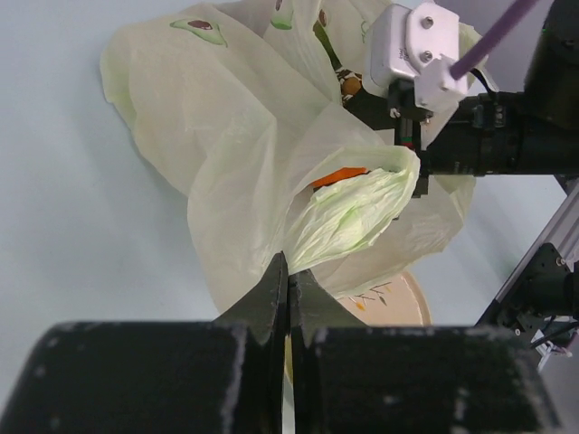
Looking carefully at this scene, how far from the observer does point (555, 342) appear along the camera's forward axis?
54.5cm

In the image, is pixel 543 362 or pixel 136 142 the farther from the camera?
pixel 543 362

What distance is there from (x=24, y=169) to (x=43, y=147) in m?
0.03

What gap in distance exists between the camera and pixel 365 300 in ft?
1.43

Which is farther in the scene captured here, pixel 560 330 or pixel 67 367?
pixel 560 330

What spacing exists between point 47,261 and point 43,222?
0.120 ft

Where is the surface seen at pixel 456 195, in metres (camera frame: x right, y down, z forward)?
(0.145, -0.017, 0.311)

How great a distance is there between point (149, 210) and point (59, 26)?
21.8 cm

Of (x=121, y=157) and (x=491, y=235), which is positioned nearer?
(x=121, y=157)

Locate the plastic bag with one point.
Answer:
[227,163]

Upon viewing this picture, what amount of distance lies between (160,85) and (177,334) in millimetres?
307

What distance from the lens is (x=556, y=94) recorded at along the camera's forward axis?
202 millimetres

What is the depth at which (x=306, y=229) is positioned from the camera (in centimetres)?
13.6

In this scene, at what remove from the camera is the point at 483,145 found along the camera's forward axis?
244mm

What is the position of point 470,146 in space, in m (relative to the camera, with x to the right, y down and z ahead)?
(0.125, -0.048, 0.247)

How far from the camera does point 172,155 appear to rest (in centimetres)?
31.6

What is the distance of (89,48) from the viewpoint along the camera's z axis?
38.8cm

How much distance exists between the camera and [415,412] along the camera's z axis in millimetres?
33
